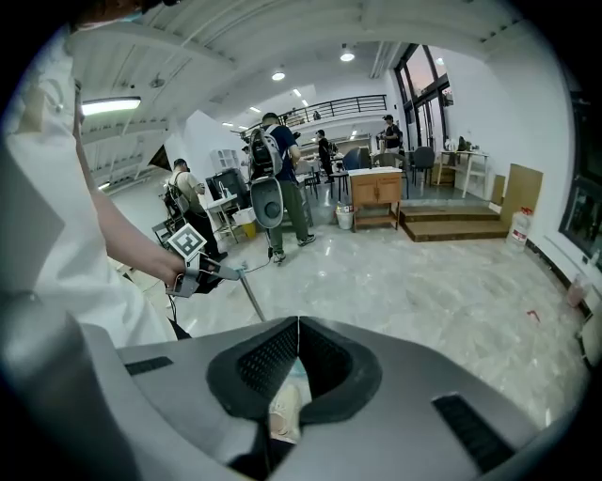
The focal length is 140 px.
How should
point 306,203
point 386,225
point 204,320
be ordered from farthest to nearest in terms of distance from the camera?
1. point 306,203
2. point 386,225
3. point 204,320

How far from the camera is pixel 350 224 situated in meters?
1.900

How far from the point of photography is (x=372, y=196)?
4.950ft

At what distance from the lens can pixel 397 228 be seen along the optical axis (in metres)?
1.634

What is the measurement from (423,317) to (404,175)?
194.4cm

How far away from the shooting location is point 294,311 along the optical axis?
102.6 centimetres

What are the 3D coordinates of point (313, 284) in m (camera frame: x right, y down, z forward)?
(0.106, 0.329, 1.223)

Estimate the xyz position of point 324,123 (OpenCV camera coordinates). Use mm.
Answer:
(1025, -5417, 5050)

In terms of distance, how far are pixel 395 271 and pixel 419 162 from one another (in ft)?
7.996

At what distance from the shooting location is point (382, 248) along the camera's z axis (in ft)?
4.610

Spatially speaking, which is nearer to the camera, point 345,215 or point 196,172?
point 345,215

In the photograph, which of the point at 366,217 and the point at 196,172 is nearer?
the point at 366,217

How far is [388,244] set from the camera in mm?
1435

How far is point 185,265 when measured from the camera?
0.827 ft

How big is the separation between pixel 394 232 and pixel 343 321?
1.345 meters

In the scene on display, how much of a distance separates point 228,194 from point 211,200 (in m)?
0.728

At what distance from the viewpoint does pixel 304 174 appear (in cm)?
262.3

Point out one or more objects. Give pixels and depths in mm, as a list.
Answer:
- wooden desk [375,200]: 1518 mm
